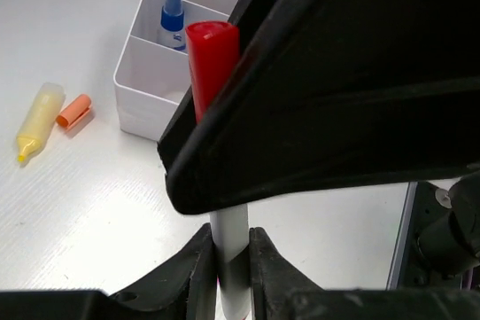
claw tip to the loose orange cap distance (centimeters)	29
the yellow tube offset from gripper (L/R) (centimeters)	21 left
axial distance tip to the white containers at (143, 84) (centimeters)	25
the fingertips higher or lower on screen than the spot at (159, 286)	higher
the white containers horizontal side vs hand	left
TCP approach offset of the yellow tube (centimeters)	20
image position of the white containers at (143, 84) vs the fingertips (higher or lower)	higher
